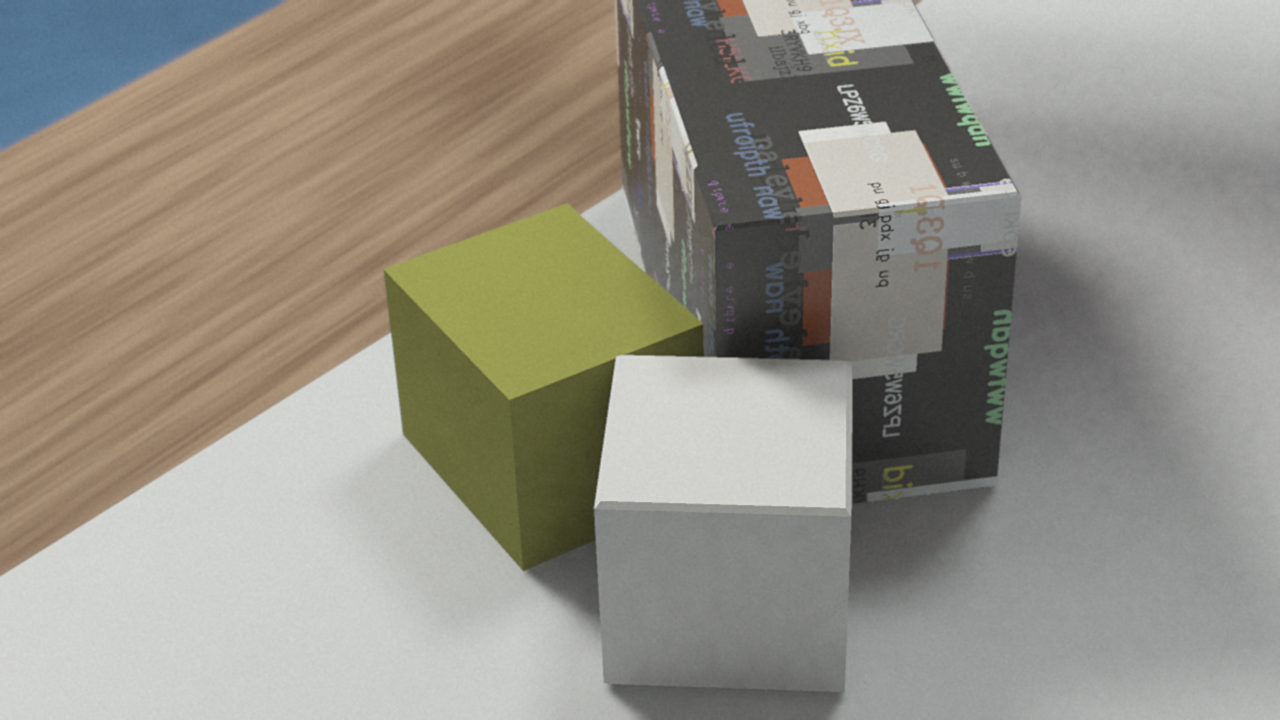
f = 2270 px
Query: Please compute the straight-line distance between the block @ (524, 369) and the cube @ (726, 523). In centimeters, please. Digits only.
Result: 6.2
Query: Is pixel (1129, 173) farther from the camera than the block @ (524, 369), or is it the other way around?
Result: pixel (1129, 173)
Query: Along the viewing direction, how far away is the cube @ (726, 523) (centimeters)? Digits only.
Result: 42.6
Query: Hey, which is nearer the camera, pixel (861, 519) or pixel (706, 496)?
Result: pixel (706, 496)
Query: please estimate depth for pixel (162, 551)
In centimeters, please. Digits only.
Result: 49.1
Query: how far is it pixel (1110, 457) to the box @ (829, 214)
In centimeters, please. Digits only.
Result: 10.2
